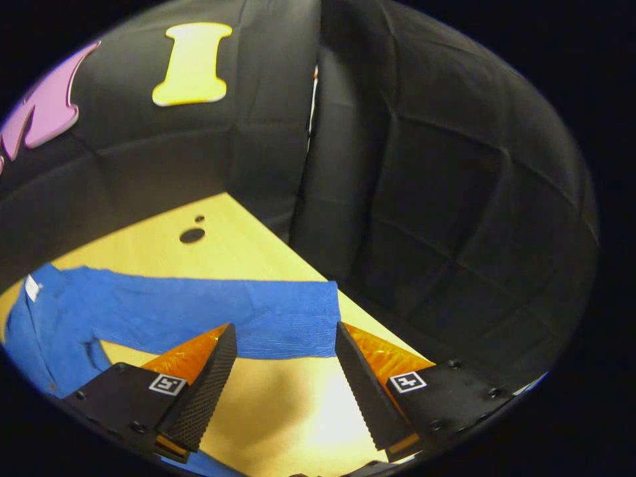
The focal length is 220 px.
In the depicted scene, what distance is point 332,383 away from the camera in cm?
15.2

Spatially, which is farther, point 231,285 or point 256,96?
point 256,96

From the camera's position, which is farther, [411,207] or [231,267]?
[411,207]

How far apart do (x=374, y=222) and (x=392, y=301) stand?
1.046 feet

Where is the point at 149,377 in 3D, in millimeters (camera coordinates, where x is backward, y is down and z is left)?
(-47, 66, 65)

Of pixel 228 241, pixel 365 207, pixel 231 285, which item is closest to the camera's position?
pixel 231 285

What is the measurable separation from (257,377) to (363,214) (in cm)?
58.9

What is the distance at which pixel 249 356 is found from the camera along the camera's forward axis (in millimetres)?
163

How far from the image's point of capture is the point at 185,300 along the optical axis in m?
0.200

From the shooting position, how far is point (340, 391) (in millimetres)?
145

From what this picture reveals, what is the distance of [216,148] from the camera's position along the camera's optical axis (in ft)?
1.287

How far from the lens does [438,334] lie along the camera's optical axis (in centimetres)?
60.1

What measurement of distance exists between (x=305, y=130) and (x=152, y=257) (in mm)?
528

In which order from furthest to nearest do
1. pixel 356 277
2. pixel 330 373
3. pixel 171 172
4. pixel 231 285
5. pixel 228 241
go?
1. pixel 356 277
2. pixel 171 172
3. pixel 228 241
4. pixel 231 285
5. pixel 330 373

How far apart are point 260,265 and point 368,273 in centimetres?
52.6

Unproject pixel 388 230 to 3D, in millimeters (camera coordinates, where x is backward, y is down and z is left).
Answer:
(-622, -27, -216)

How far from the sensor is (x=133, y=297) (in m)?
0.182

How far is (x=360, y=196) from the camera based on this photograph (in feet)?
2.056

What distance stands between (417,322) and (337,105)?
0.817 metres

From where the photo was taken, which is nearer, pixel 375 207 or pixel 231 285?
pixel 231 285

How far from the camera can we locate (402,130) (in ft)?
1.570

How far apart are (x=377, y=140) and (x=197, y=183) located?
0.493 m

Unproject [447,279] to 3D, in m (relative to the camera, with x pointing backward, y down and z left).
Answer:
(-0.547, 0.134, -0.400)
